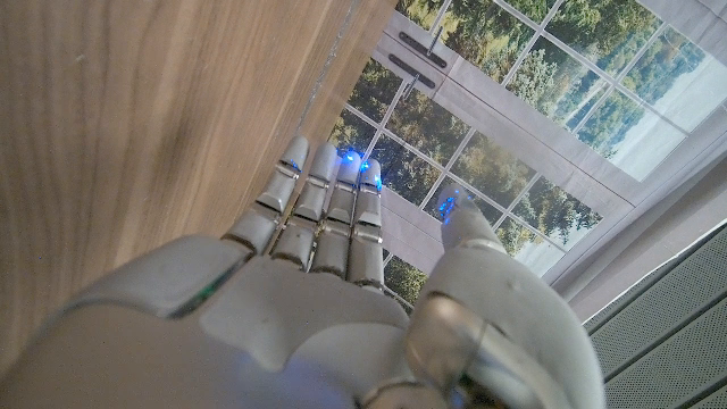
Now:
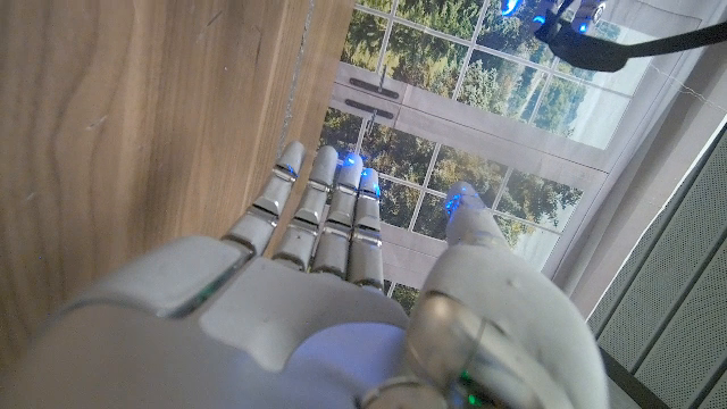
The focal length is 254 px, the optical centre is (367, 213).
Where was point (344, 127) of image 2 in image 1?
[381, 84]
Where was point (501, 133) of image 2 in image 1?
[540, 135]
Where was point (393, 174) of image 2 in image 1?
[419, 147]
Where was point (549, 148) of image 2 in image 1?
[584, 164]
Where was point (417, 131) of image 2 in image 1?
[455, 109]
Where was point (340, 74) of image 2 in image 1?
[391, 24]
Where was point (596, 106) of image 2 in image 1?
[649, 133]
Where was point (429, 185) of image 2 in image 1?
[452, 169]
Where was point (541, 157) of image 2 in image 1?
[573, 171]
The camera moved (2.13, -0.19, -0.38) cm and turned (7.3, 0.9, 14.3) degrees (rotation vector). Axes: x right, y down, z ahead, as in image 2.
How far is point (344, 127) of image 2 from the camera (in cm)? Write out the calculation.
Same point in image 1: (381, 84)
Lens distortion: small, but non-square pixels can throw off triangulation
Depth by eye ≈ 64.0 cm
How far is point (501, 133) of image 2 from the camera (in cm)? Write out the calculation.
Same point in image 1: (540, 135)
Lens distortion: small
Without the rotation = (540, 135) rotated by (-7.3, -0.9, -14.3) degrees = (508, 132)
Parallax in x = 508 - 501 = 7 px, too small to triangulate
Depth by eye ≈ 62.8 cm
